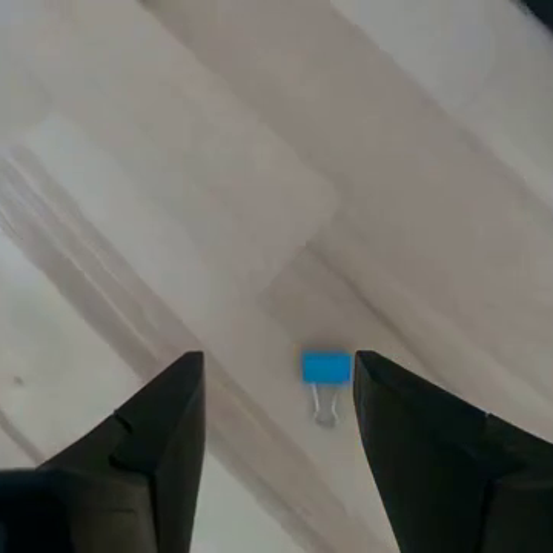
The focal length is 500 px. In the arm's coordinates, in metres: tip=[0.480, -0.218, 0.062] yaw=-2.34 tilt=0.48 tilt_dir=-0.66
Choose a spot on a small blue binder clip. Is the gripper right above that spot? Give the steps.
Small blue binder clip: pixel (324, 369)
Where the gripper would land: (276, 360)
Gap right in the image ≈ 0.016 m
Gap up in the image ≈ -0.003 m
Image right, in the arm's axes = (cos(yaw), sin(yaw)) = (cos(-2.34), sin(-2.34)) = (-0.696, -0.718)
Image up, in the arm's axes = (-sin(yaw), cos(yaw)) = (0.718, -0.696)
Move = gap right · image right + gap up · image up = 0.016 · (-0.696, -0.718) + (-0.003) · (0.718, -0.696) = (-0.013, -0.009) m
Goal = tip + move = (0.480, -0.218) + (-0.013, -0.009) = (0.467, -0.227) m
Length of the move = √((-0.013)² + (-0.009)²) = 0.016 m
Lined up (within 0.02 m)? 0.016 < 0.02, so yes
